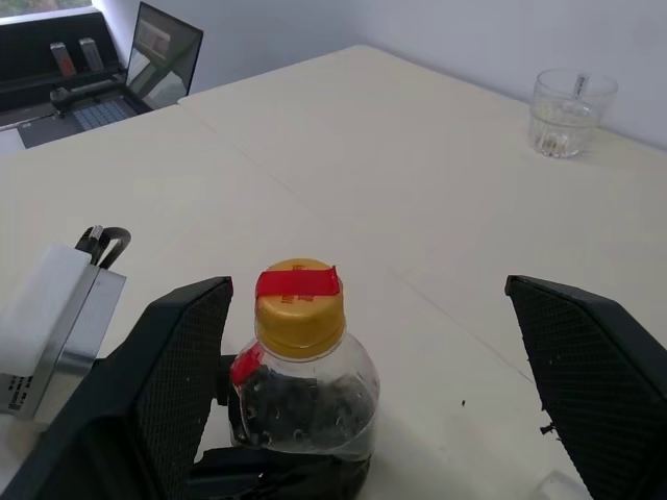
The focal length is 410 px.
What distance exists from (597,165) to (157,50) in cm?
87.8

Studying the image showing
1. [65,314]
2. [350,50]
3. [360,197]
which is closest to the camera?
[65,314]

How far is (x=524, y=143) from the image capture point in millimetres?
516

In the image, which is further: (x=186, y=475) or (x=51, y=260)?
(x=51, y=260)

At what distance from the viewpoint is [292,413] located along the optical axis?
0.152 metres

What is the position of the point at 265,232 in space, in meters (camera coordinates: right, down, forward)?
(-0.060, -0.016, 0.402)

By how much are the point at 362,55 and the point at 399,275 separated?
54.6 cm

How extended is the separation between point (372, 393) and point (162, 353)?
12.8 centimetres

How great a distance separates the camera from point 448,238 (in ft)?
1.283

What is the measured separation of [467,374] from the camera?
0.286 m

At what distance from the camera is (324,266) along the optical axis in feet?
0.464

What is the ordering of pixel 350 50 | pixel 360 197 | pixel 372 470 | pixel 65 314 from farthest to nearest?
pixel 350 50 → pixel 360 197 → pixel 372 470 → pixel 65 314

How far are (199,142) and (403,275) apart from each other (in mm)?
339

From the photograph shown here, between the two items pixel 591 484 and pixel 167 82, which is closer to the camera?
pixel 591 484

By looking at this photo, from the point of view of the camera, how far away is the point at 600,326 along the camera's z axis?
70 millimetres

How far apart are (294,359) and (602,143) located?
21.54 inches

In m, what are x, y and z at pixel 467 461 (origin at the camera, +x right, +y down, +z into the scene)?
(0.084, 0.127, 0.242)

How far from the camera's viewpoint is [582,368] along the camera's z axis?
74mm

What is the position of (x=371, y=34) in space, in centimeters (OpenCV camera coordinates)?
(8.5, -40.5, 77.5)

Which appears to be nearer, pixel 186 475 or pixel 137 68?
pixel 186 475

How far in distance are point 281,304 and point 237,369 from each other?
0.051 meters

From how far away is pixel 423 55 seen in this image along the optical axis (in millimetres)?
710

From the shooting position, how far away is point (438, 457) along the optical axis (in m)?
0.244
